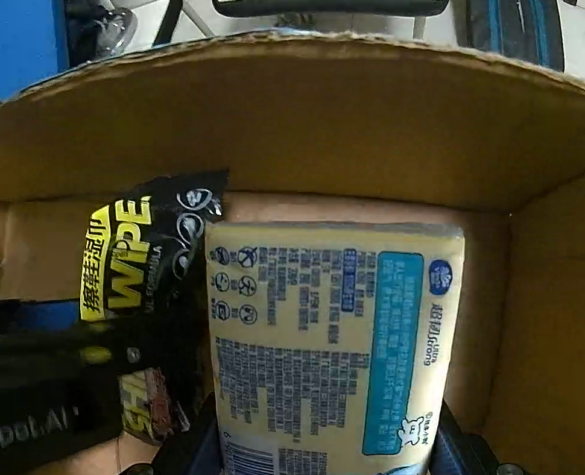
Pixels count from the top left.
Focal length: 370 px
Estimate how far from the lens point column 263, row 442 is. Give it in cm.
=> 8.6
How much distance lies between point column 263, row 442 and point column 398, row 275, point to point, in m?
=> 0.055
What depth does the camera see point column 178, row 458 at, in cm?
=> 7.5
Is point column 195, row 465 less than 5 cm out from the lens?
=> Nope
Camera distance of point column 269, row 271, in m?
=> 0.082
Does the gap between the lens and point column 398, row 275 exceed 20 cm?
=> Nope
